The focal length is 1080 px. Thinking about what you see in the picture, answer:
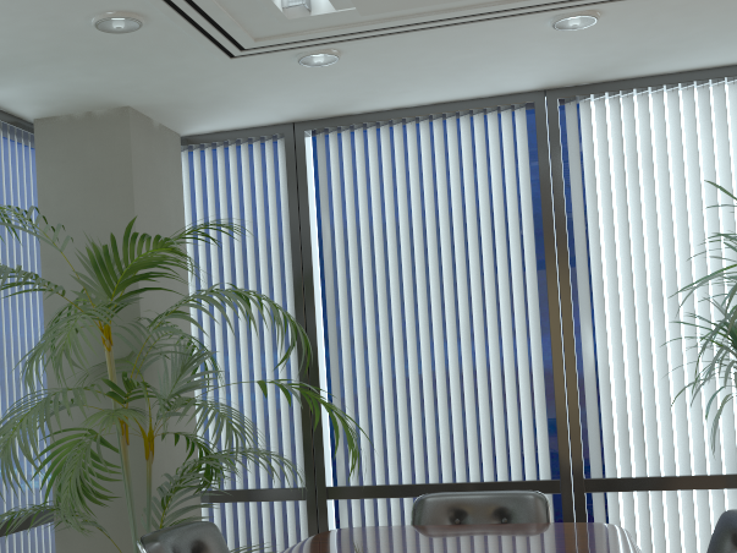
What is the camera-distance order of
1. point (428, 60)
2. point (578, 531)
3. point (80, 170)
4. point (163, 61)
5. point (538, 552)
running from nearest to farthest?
point (538, 552) → point (578, 531) → point (163, 61) → point (428, 60) → point (80, 170)

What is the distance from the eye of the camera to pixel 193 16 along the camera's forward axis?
4665 millimetres

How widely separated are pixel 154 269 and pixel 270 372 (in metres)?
1.05

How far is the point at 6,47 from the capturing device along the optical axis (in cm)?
488

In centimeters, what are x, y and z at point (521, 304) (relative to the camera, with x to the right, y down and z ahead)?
(90, 17, 648)

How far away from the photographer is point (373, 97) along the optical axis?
248 inches

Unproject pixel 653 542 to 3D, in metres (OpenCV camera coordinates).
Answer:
(1.63, 1.53, 6.28)

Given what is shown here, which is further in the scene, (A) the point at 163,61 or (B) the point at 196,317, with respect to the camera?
(B) the point at 196,317

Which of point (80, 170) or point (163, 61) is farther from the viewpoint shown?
point (80, 170)

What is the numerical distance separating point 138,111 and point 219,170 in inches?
34.7

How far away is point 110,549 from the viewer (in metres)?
5.87

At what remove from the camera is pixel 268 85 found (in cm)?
587

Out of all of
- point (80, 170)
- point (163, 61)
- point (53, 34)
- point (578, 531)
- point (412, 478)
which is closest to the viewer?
point (578, 531)

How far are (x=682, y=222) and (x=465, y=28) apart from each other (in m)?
1.95

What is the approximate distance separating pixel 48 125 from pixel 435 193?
7.69ft

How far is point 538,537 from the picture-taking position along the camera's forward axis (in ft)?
14.3

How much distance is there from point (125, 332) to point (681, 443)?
3212 mm

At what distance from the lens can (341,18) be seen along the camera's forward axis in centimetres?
491

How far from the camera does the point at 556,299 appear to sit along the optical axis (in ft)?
20.8

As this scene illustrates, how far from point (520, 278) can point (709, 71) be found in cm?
153

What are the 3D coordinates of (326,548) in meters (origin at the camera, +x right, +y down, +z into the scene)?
(-0.17, 1.10, 4.32)

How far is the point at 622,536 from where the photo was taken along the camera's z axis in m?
4.31

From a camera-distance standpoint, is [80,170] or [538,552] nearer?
[538,552]
